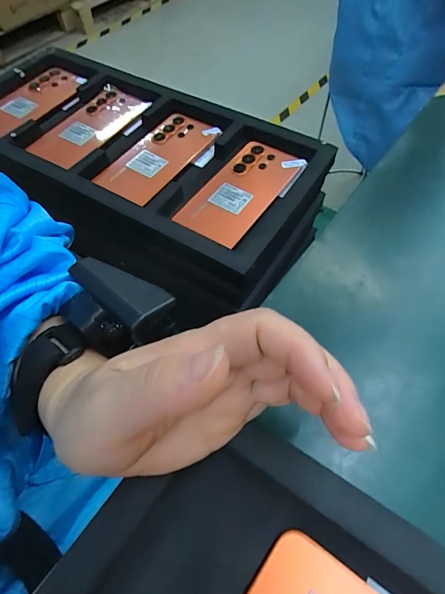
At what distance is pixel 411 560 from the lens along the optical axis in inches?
6.54

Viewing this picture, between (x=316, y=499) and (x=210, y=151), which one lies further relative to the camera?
(x=210, y=151)

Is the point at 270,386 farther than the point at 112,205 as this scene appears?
No

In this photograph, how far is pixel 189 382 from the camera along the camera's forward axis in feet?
0.372

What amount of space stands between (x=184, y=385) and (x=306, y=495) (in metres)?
0.112

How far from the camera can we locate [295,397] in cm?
17.3

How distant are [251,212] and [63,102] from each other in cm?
36.1

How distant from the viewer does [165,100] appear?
0.509 metres

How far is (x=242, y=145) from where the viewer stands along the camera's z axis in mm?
467

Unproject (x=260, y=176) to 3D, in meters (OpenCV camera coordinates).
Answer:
(0.045, -0.141, 0.437)

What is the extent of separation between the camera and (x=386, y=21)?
742mm

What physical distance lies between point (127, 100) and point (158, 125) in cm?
7.6

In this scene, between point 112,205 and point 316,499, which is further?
point 112,205

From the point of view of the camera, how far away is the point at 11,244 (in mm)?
239

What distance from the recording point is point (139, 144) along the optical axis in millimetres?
473

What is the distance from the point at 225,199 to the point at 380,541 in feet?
1.109

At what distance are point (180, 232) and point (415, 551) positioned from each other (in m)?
0.308

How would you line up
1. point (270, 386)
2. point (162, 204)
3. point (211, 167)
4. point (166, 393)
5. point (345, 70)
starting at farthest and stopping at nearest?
1. point (345, 70)
2. point (211, 167)
3. point (162, 204)
4. point (270, 386)
5. point (166, 393)

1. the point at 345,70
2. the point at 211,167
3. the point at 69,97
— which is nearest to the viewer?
the point at 211,167

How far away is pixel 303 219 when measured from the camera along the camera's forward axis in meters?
0.468

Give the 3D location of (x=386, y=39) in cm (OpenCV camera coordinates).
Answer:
(33.0, -51.6, 74.8)

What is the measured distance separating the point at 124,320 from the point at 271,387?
0.081 metres

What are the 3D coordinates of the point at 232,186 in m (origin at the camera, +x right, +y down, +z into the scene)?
(0.011, -0.126, 0.425)
